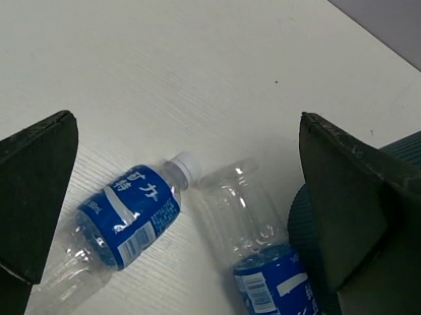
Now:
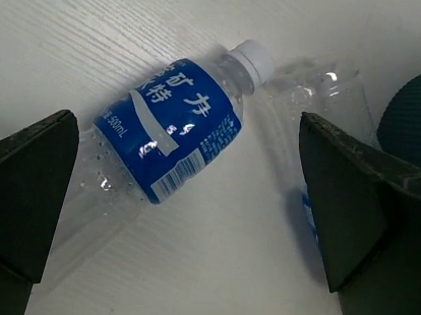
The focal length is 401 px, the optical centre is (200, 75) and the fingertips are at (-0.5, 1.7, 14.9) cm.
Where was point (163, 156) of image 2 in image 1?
[126, 225]
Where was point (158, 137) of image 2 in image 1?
[122, 213]
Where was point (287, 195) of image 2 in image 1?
[223, 274]
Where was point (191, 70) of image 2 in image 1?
[144, 170]
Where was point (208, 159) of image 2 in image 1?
[158, 231]
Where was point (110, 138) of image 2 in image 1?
[90, 215]
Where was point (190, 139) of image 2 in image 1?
[144, 214]
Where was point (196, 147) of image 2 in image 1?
[148, 220]
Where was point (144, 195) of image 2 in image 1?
[113, 259]
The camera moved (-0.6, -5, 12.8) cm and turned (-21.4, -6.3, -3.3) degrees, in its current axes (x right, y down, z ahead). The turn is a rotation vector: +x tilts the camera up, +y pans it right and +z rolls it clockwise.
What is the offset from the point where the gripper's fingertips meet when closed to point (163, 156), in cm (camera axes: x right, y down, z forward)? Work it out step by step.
Same point in image 1: (126, 225)
Lens distortion: small
Corrected for the turn = (126, 225) rotated by (21.4, 6.3, 3.3) degrees = (171, 65)
Parallax in y = 65 - 156 = -91 px
Pixels from centre = 65 - 75 = -10 px
Depth = (focal length · move down - pixels from centre · move ahead) / parallax = (401 · (-5) - (-10) · 12.8) / (-91) = (-2005 - (-128)) / (-91) = -1877 / (-91) = 20.6 cm
Right of the camera = (x - centre x) · depth / focal length = (163 - 200) · 20.6 / 401 = -1.9 cm
Down from the camera = (y - centre y) · depth / focal length = (156 - 75) · 20.6 / 401 = 4.2 cm
From the fingertips = (right, down, depth) - fingertips = (-1.9, 4.2, 20.6) - (-0.5, 1.7, 14.9) = (-1.4, 2.5, 5.7) cm
Between the fingers? no
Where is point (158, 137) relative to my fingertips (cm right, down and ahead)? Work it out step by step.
Same point in image 1: (122, 213)
Lens distortion: small
Corrected for the turn = (122, 213) rotated by (21.4, 6.3, 3.3) degrees = (167, 54)
Parallax in y = 54 - 137 = -83 px
Pixels from centre = 54 - 75 = -21 px
Depth = (focal length · move down - pixels from centre · move ahead) / parallax = (401 · (-5) - (-21) · 12.8) / (-83) = (-2005 - (-268.8)) / (-83) = -1736.2 / (-83) = 20.9 cm
Right of the camera = (x - centre x) · depth / focal length = (158 - 200) · 20.9 / 401 = -2.2 cm
Down from the camera = (y - centre y) · depth / focal length = (137 - 75) · 20.9 / 401 = 3.2 cm
From the fingertips = (right, down, depth) - fingertips = (-2.2, 3.2, 20.9) - (-0.5, 1.7, 14.9) = (-1.7, 1.5, 6.0) cm
Between the fingers? no
